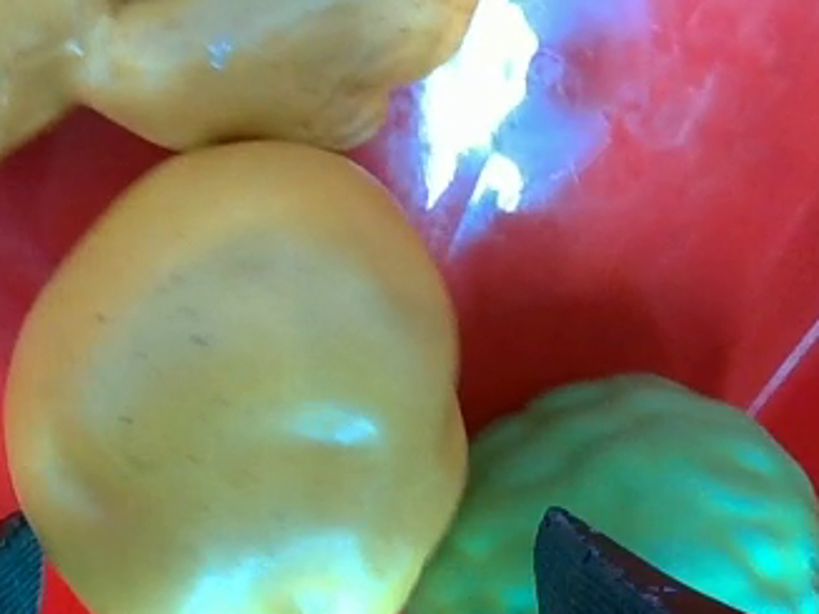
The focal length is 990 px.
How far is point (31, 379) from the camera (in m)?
0.12
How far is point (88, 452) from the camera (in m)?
0.12
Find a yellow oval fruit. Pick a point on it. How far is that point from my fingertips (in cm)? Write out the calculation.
Where the fingertips would meet: at (280, 517), depth ≈ 14.9 cm
Yellow oval fruit: at (234, 432), depth ≈ 11.6 cm
Forward = object depth − fingertip depth = 11.6 − 14.9 = -3.3 cm
Right of the fingertips ≈ -0.5 cm
Down from the fingertips ≈ -1.4 cm
Straight-line distance = √(forward² + right² + down²) = √((-3.3)² + (-0.5)² + (-1.4)²) = 3.6 cm
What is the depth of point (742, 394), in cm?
20.3
